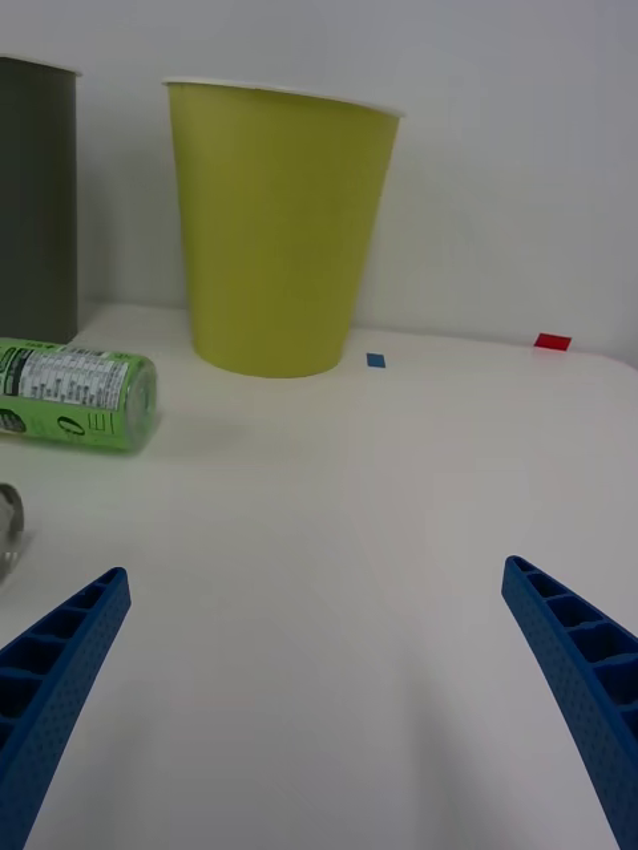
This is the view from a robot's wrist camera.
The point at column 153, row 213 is 0.106 meters above the tabletop.
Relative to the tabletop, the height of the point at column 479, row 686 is 0.000 meters.
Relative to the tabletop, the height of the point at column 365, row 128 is 0.212 meters.
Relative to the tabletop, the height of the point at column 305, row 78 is 0.252 meters.
